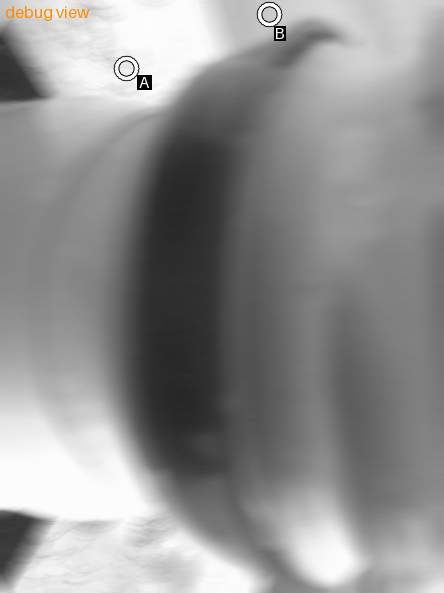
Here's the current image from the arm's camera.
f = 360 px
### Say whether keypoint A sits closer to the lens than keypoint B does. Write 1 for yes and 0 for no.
1

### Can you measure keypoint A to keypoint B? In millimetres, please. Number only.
171

